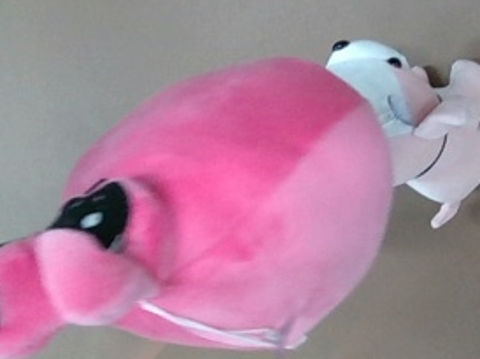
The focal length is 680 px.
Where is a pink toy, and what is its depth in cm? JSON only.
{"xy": [221, 219], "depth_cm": 28.5}
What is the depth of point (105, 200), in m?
0.28
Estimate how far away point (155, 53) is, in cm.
83.3
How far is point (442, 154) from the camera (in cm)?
53.9
